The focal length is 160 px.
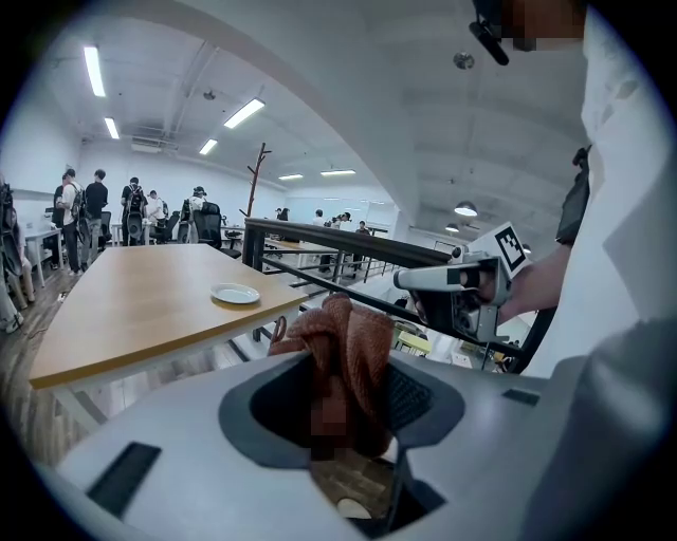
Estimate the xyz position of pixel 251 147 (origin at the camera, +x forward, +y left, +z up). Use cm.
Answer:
(368.7, 256.9, 360.1)

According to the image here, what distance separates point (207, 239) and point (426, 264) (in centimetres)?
273.4

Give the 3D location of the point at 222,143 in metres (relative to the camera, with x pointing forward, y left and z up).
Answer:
(3.342, 3.407, 3.721)

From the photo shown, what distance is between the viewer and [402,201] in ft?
13.332

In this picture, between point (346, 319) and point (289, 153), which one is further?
point (289, 153)

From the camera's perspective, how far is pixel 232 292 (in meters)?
0.497

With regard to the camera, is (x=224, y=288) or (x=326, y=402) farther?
(x=224, y=288)

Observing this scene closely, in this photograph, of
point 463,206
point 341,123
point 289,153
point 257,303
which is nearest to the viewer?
point 257,303

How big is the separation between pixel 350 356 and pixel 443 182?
5143 mm

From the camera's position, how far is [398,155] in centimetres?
255.6

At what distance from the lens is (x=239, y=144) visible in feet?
11.469

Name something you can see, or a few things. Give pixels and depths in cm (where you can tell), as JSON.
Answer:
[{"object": "cloth", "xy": [345, 344], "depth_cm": 8.7}, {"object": "table", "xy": [127, 318]}, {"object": "railing", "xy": [339, 245], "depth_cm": 64.9}]

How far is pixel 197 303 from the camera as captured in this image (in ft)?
1.229

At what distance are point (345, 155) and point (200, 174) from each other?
457.2cm

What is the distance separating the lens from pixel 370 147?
1.948 meters

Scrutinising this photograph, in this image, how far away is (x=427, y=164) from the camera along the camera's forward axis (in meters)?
3.143

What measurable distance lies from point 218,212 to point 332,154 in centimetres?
329.3

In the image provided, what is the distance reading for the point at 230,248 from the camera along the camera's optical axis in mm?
2306
